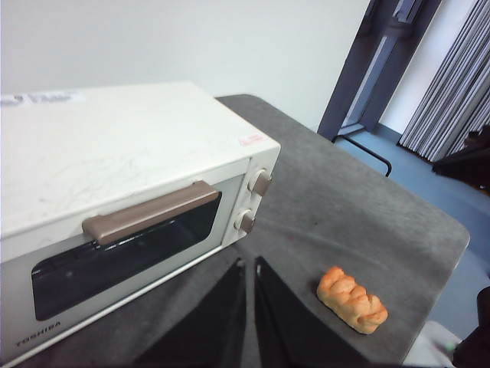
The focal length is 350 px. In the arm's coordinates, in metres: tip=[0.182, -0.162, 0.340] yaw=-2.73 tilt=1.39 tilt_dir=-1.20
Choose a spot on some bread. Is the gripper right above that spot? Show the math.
Bread: at (361, 310)
Spot straight below the gripper: below the image
Gap right in the image ≈ 0.229 m
Gap up in the image ≈ 0.248 m
Image right, in the arm's axes = (cos(yaw), sin(yaw)) = (cos(-2.73), sin(-2.73)) = (-0.916, -0.400)
Image up, in the arm's axes = (-sin(yaw), cos(yaw)) = (0.400, -0.916)
Move = gap right * image right + gap up * image up = 0.229 * (-0.916, -0.400) + 0.248 * (0.400, -0.916) = (-0.111, -0.319) m
New position = tip + move = (0.182, -0.162) + (-0.111, -0.319) = (0.071, -0.481) m
Length of the move = sqrt((-0.111)^2 + (-0.319)^2) = 0.338 m
Lined up (within 0.02 m)? 0.338 >= 0.02, so no
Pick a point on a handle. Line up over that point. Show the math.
Handle: at (112, 226)
Spot straight below the gripper: below the image
Gap right in the image ≈ -0.093 m
Gap up in the image ≈ 0.142 m
Image right, in the arm's axes = (cos(yaw), sin(yaw)) = (cos(-2.73), sin(-2.73)) = (-0.916, -0.400)
Image up, in the arm's axes = (-sin(yaw), cos(yaw)) = (0.400, -0.916)
Move = gap right * image right + gap up * image up = -0.093 * (-0.916, -0.400) + 0.142 * (0.400, -0.916) = (0.142, -0.093) m
New position = tip + move = (0.182, -0.162) + (0.142, -0.093) = (0.324, -0.255) m
Length of the move = sqrt(0.142^2 + (-0.093)^2) = 0.170 m
Lined up before moving (within 0.02 m)? 0.170 >= 0.02, so no
